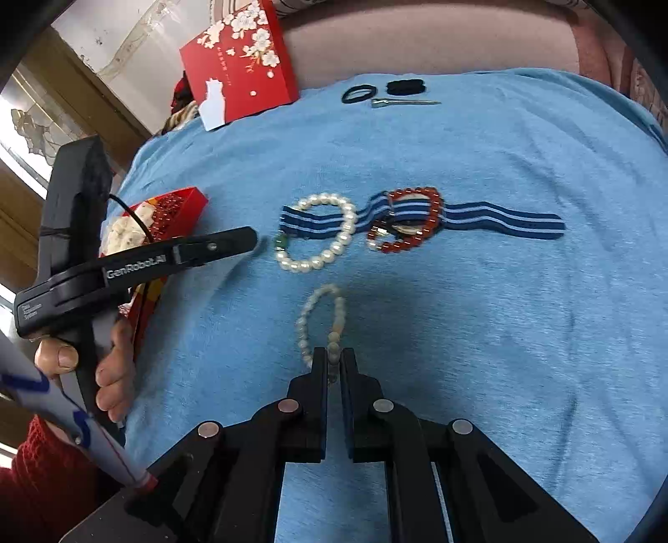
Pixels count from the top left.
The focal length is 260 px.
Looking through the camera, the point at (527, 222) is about 13 cm away.
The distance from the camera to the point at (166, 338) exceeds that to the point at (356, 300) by 5 cm.
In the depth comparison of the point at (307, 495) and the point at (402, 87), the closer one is the point at (307, 495).
